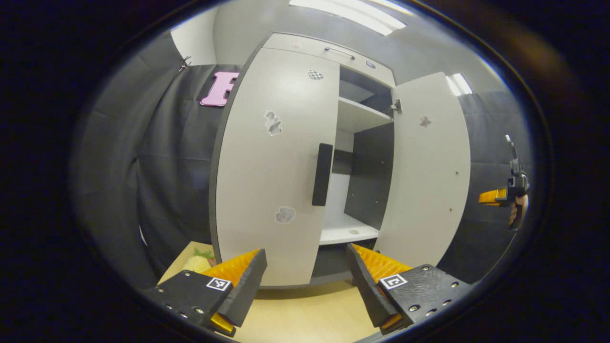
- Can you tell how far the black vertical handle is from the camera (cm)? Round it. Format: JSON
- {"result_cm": 32}
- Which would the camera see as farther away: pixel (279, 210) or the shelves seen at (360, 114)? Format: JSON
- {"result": "shelves seen at (360, 114)"}
